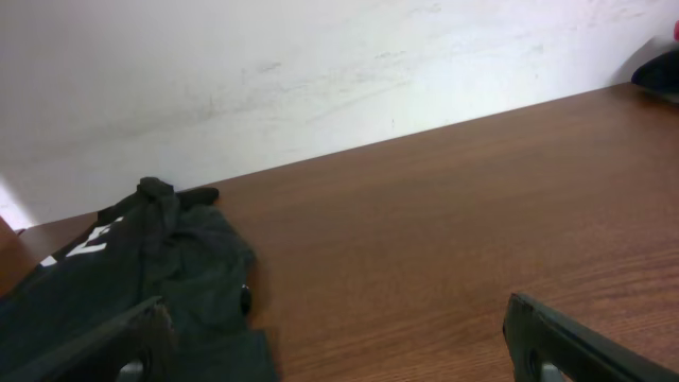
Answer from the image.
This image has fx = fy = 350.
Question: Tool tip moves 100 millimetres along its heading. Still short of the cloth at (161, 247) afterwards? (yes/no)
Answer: yes

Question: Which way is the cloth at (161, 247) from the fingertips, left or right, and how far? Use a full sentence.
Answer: To line the gripper up with the cloth at (161, 247), it needs to move 224 millimetres left.

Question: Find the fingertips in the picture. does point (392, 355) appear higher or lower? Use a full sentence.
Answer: Point (392, 355) is lower in the picture.

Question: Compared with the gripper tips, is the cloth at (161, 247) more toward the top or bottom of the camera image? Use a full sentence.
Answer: The cloth at (161, 247) is closer to the top edge than the gripper tips.

